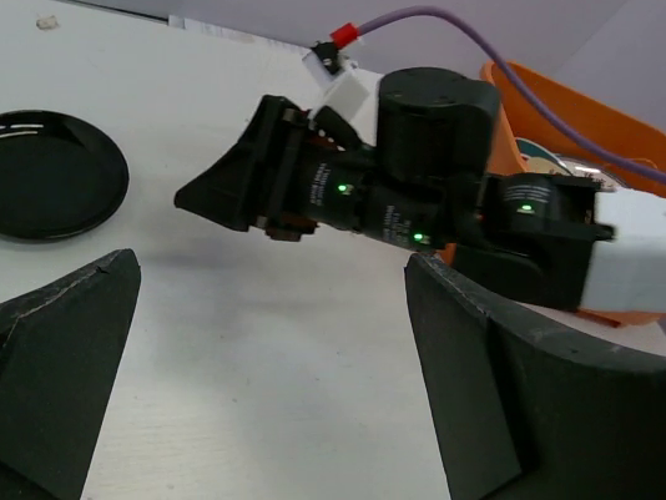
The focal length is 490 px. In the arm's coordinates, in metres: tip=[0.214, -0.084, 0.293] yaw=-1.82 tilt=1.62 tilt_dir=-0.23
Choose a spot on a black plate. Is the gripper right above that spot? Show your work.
Black plate: at (31, 175)
Spot straight below the gripper: (118, 478)
Error right in the picture ~ -0.134 m
Error up in the picture ~ 0.233 m
Picture right, in the arm's axes = (cos(yaw), sin(yaw)) = (cos(-1.82), sin(-1.82)) = (-0.247, -0.969)
Picture up, in the arm's axes = (-sin(yaw), cos(yaw)) = (0.969, -0.247)
Move = error right * picture right + error up * picture up = -0.134 * (-0.247, -0.969) + 0.233 * (0.969, -0.247) = (0.259, 0.072) m
Goal = tip + move = (0.214, -0.084) + (0.259, 0.072) = (0.473, -0.012) m
Distance to move = sqrt(0.259**2 + 0.072**2) = 0.269 m
Lined up (within 0.02 m)? 0.269 >= 0.02, so no
